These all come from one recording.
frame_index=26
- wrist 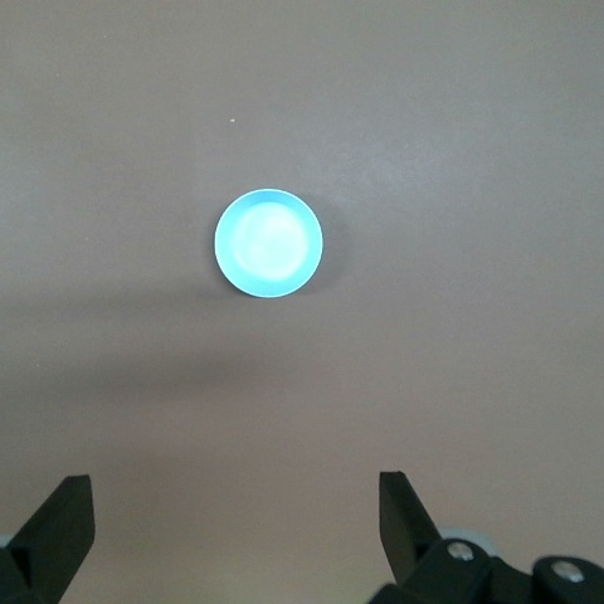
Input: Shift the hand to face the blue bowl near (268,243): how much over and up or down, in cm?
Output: 1.5 right and 8.3 up
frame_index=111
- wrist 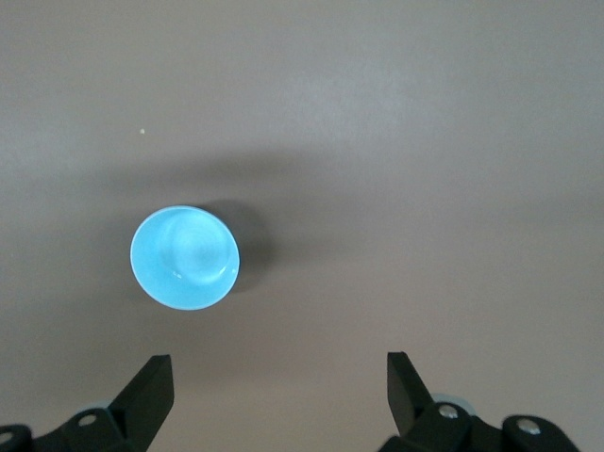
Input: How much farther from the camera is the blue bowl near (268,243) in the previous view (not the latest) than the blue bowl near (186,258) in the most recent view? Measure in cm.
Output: 12.9
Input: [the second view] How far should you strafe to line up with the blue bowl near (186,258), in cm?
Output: 13.1 left
